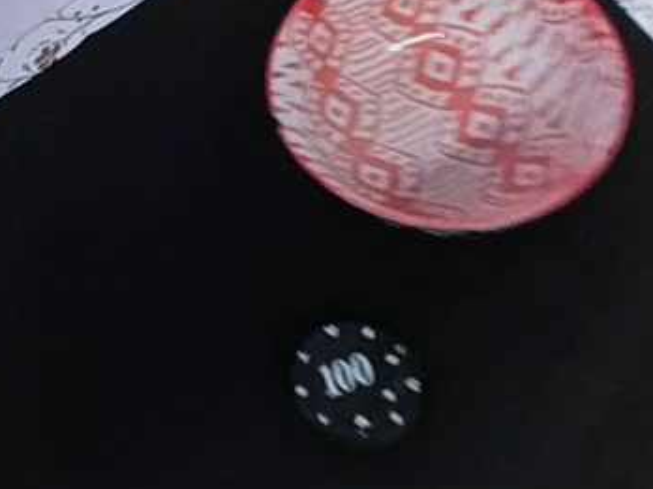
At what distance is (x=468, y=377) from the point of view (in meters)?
0.22

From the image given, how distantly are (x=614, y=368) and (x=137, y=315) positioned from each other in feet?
0.59

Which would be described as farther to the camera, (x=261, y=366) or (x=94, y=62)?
(x=94, y=62)

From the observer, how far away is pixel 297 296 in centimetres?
23.7

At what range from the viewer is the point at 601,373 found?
21.0cm

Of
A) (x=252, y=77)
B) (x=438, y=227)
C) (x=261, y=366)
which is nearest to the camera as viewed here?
(x=438, y=227)

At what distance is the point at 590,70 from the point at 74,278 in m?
0.22

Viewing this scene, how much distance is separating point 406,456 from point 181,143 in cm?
15.8

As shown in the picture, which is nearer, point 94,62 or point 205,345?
point 205,345

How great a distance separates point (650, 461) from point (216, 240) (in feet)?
0.60

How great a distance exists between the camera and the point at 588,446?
202mm

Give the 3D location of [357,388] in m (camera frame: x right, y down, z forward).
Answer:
(0.010, 0.047, 0.206)

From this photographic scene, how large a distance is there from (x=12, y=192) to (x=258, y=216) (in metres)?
0.12

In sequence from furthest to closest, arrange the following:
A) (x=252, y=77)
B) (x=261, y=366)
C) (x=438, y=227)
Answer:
1. (x=252, y=77)
2. (x=261, y=366)
3. (x=438, y=227)

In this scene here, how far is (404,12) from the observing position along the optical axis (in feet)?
0.78

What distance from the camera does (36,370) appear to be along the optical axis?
24.3 centimetres

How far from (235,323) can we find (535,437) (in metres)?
0.12

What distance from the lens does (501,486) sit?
20.2 cm

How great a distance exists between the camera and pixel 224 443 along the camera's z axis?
8.75 inches

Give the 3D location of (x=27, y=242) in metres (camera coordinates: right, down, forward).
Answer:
(-0.133, -0.003, 0.264)

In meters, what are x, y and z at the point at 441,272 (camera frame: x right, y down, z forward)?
(0.042, 0.010, 0.232)

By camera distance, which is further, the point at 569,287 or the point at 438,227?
the point at 569,287

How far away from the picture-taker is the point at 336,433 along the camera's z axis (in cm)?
20.3
